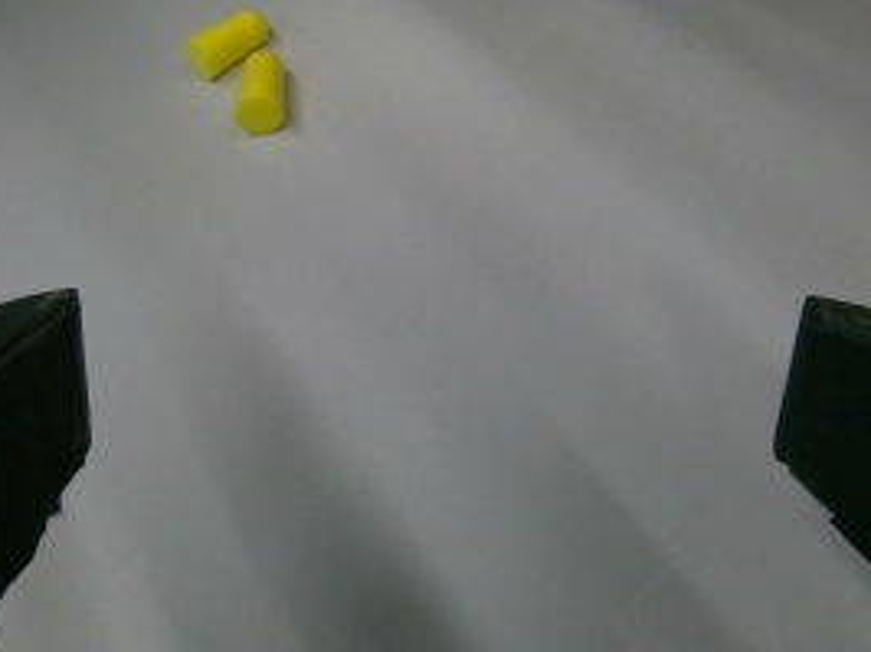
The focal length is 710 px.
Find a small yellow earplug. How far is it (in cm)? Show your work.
Position in the image: (224, 44)
Edge pixels: (190, 62), (267, 24)
Size in the image = √((267 - 190)² + (62 - 24)²) = 86 px
Real size ≈ 2.5 cm
Depth = focal length × real size / size in the image = 710 × 2.5 / 86 = 20.6 cm
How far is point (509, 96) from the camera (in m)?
0.185
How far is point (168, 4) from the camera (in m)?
0.230
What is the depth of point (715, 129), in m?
0.170
